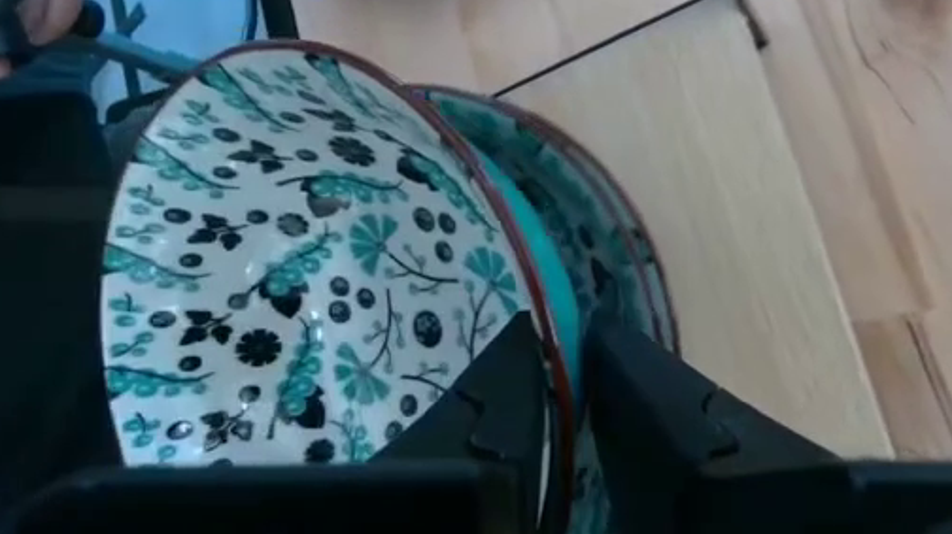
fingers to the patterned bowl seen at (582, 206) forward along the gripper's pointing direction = 1.4 cm
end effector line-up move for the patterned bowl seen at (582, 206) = right 0.3 cm, up 2.0 cm
